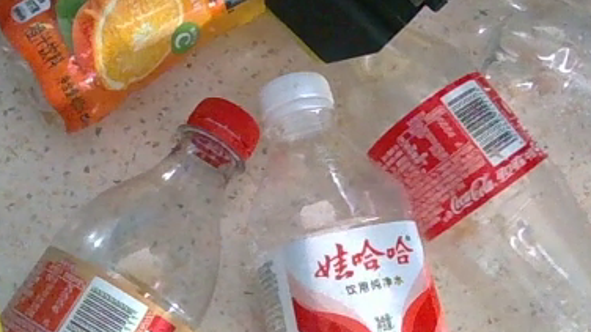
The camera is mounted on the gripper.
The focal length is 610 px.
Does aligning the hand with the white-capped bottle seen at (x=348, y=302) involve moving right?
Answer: Yes
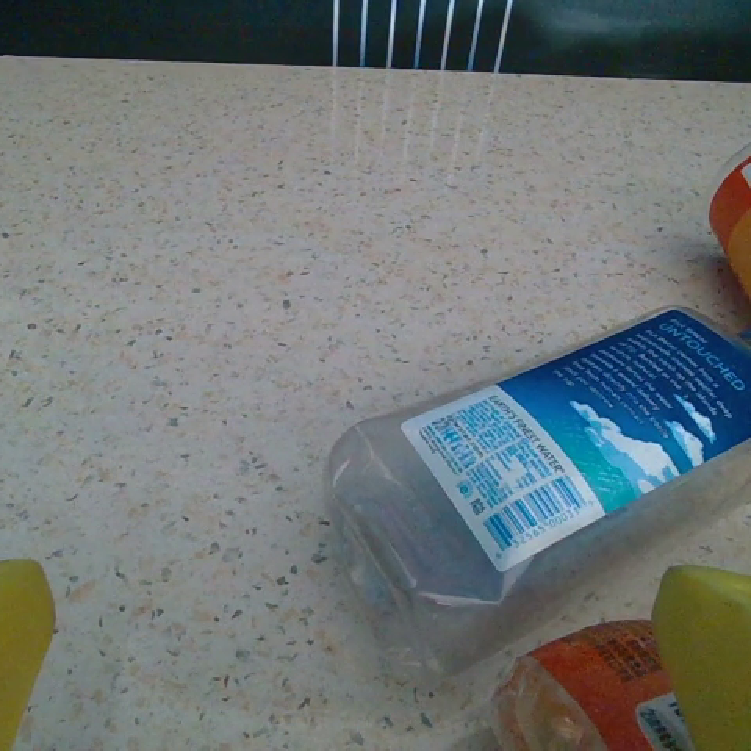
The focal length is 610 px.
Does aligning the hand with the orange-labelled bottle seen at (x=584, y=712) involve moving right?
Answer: Yes
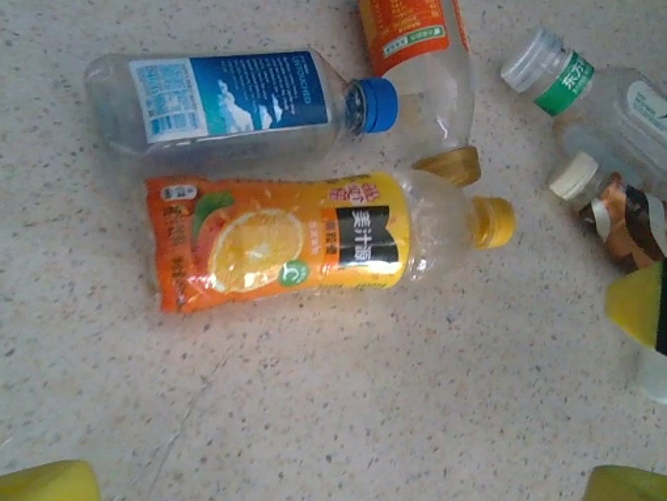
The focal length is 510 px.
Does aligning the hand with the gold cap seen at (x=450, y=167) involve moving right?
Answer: Yes
